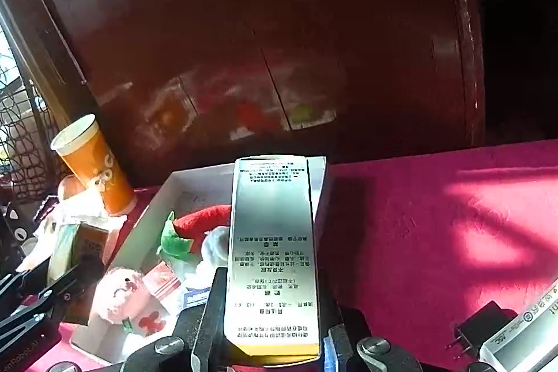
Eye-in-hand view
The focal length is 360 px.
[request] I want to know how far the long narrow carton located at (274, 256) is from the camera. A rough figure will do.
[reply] 99 mm
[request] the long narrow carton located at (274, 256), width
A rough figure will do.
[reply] 25 mm
